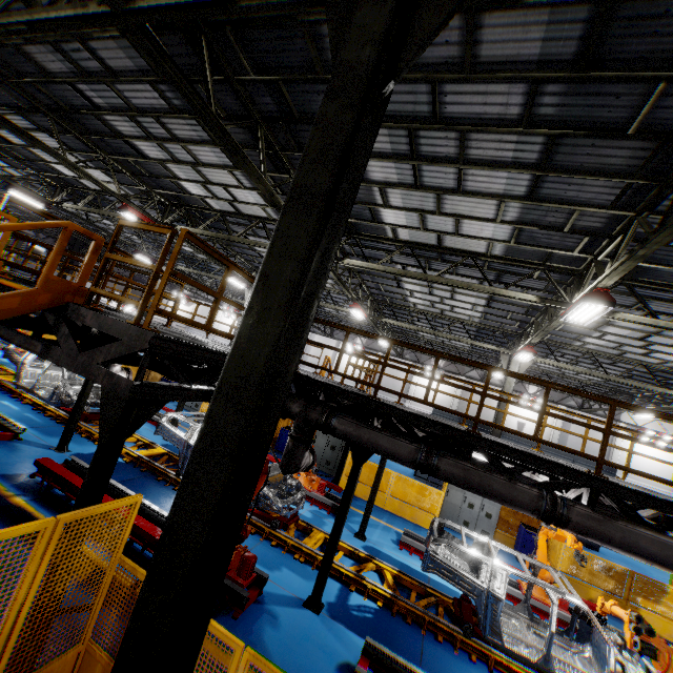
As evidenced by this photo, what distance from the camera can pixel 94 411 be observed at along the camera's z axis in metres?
11.6

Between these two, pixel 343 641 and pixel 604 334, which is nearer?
pixel 343 641

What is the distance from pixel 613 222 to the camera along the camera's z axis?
6.93 metres

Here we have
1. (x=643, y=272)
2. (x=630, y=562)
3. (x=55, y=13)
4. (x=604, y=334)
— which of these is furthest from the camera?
(x=630, y=562)

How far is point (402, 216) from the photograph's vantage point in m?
9.38

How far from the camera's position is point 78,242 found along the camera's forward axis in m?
25.0

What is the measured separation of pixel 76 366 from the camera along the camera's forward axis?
4.25m

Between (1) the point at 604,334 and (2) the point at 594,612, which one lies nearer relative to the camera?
(2) the point at 594,612

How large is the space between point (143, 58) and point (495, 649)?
13.7 meters

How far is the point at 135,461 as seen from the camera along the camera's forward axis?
10.1 meters

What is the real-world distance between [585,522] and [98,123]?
14871 mm

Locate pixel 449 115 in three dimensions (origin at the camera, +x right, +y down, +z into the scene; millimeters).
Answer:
(1921, -3762, 5719)

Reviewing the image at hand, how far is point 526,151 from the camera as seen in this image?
5.94m

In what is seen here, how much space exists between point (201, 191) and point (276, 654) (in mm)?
13040

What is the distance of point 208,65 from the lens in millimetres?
5773

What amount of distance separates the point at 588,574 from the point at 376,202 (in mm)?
13817

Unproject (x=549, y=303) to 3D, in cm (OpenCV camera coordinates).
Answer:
(575, -89, 909)

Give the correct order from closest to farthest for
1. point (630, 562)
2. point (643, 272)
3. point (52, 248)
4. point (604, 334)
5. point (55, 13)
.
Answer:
point (55, 13), point (52, 248), point (643, 272), point (604, 334), point (630, 562)

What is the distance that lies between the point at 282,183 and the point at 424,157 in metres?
3.55

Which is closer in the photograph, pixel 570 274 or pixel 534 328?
pixel 570 274

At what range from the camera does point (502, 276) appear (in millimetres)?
10969

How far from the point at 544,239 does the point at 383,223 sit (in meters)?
4.22

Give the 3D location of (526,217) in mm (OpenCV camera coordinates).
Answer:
(4330, -2723, 7676)
